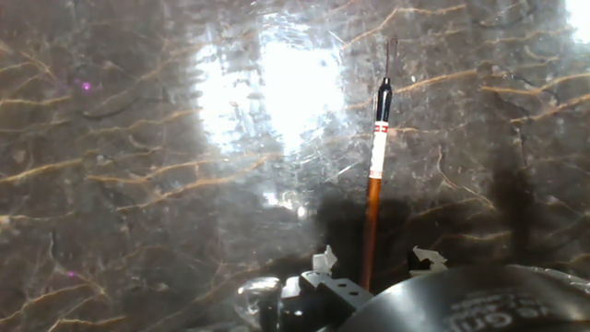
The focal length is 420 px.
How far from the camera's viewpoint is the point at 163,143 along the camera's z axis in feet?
0.887

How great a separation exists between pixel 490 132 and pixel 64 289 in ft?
0.967

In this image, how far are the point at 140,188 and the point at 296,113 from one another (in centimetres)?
11.2

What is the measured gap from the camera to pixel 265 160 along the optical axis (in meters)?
0.270

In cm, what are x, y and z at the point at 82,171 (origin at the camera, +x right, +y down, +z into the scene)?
(-14.2, 0.2, 27.2)

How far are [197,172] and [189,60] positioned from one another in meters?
0.072

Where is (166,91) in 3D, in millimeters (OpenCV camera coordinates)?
(-87, -49, 269)

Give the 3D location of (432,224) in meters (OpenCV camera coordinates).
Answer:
(0.085, 0.036, 0.271)

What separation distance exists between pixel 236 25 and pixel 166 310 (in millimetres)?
190

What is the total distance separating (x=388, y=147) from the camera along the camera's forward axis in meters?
0.269

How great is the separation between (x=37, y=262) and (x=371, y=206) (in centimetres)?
22.2

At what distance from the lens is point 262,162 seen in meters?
0.270

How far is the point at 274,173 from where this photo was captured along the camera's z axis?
270 mm

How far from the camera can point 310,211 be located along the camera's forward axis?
271 mm

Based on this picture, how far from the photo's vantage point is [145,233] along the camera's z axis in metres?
0.273

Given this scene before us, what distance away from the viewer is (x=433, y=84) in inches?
10.48

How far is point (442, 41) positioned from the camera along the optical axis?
265 millimetres

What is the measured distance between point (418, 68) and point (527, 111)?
7.5 centimetres
